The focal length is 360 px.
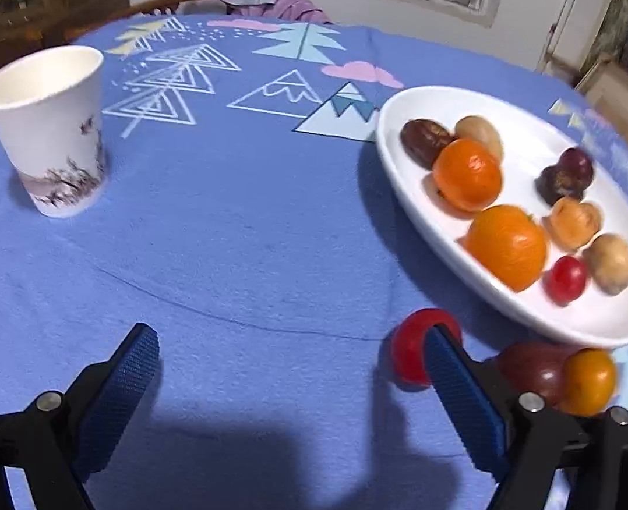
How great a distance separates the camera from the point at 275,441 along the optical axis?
127mm

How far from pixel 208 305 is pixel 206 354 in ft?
0.080

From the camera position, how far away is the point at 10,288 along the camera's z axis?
13.6 centimetres

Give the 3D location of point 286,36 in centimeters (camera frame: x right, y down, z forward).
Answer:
(-2.9, -26.5, 37.7)

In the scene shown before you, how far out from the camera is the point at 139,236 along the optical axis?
0.576ft

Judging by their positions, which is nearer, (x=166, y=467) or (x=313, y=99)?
(x=166, y=467)

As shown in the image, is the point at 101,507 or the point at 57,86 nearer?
the point at 101,507

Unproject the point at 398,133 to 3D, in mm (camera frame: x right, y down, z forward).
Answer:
(60, -84, 236)

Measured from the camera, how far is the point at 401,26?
1102 millimetres

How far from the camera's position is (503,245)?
0.152 meters

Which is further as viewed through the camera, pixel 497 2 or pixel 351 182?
pixel 497 2

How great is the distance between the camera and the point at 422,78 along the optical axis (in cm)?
36.1

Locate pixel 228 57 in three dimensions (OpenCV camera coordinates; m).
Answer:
(-0.087, -0.205, 0.325)

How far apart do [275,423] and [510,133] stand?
0.313 metres

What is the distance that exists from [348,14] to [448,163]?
3.928 ft

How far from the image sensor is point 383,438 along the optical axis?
13.4cm

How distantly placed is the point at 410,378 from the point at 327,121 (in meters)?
0.206

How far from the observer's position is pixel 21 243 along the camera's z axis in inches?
6.03

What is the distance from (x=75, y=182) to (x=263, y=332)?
0.130 m

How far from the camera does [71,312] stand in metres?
0.140

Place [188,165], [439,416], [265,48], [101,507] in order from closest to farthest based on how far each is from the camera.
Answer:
[101,507], [439,416], [188,165], [265,48]

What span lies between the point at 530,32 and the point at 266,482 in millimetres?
1620

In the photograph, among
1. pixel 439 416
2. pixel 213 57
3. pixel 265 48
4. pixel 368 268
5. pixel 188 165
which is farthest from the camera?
pixel 265 48
